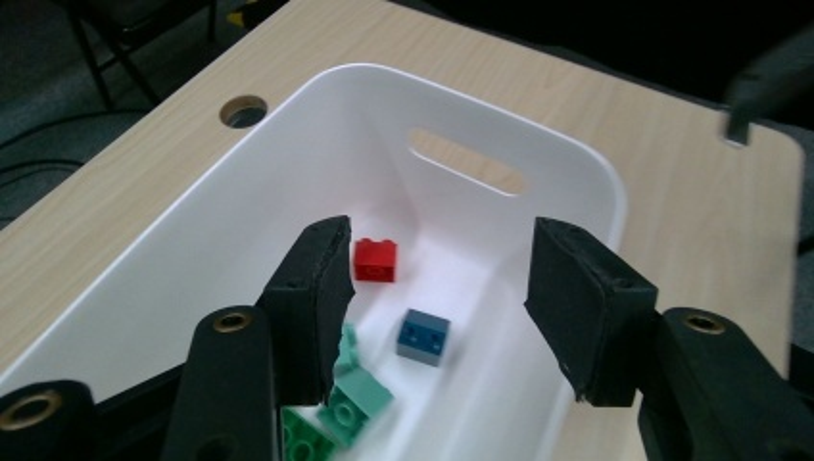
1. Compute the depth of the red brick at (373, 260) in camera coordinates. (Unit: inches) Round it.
Approximately 12 inches.
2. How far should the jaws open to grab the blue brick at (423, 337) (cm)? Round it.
Approximately 3 centimetres.
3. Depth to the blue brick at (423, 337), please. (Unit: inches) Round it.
It's 11 inches away.
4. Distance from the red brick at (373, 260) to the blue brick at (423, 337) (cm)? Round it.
They're about 7 centimetres apart.
